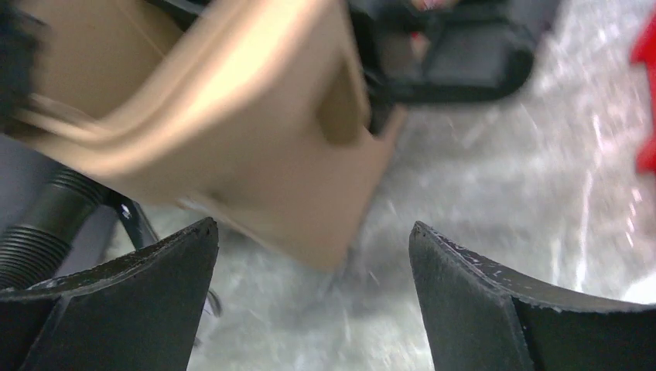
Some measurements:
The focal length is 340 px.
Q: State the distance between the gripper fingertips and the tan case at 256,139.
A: approx 7.4cm
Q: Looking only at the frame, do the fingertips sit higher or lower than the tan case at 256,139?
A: lower
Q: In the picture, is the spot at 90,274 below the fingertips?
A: yes
